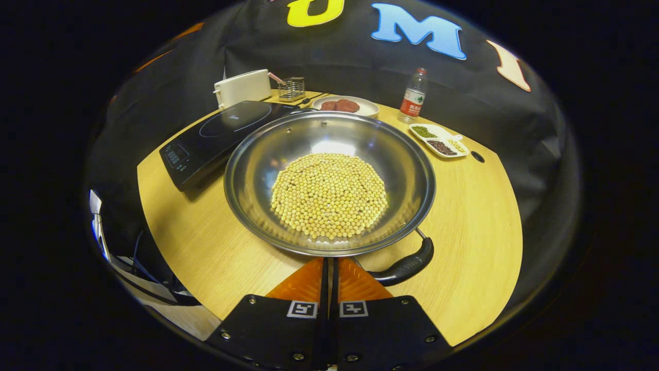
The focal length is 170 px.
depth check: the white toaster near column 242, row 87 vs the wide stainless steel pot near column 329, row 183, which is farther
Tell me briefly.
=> Probably the white toaster.
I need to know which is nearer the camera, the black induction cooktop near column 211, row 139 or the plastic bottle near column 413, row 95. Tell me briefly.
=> The black induction cooktop, by the look of it.
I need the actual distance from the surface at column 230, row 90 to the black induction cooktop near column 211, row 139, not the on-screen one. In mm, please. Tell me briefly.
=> 302 mm or so.
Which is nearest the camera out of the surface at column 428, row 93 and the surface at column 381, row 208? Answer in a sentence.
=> The surface at column 381, row 208 is closest.
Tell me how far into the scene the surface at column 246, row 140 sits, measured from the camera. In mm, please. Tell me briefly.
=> About 202 mm from the camera.
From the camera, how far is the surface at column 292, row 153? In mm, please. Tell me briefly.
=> About 255 mm.
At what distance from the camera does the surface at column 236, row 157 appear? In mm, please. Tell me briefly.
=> Roughly 184 mm.
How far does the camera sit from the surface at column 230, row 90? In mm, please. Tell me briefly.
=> 379 mm from the camera.
